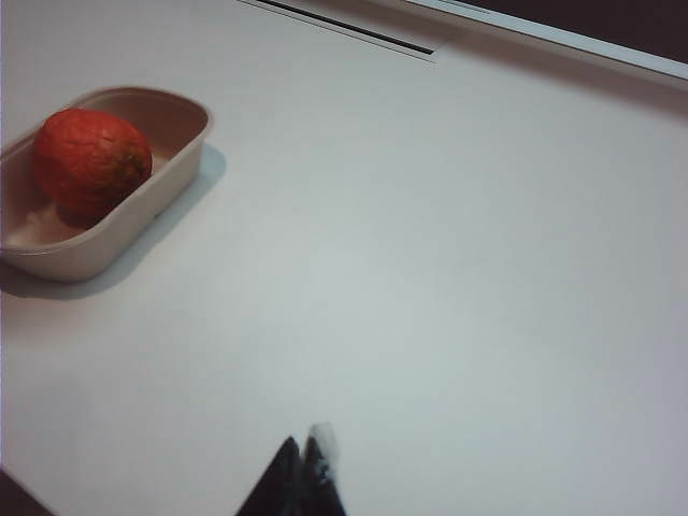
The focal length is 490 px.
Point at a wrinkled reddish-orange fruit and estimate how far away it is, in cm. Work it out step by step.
Position in the image: (91, 156)
Edge pixels: (50, 196), (125, 120)
Size in the image = √((125 − 50)² + (196 − 120)²) = 107 px
Real size ≈ 7.1 cm
Distance from the camera = focal length × real size ÷ size in the image = 490 × 7.1 ÷ 107 = 32.5 cm
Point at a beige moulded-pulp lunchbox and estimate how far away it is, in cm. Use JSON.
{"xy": [166, 115], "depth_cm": 40.5}
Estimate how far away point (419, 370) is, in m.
0.295
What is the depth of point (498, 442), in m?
0.268
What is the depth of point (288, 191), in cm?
40.3
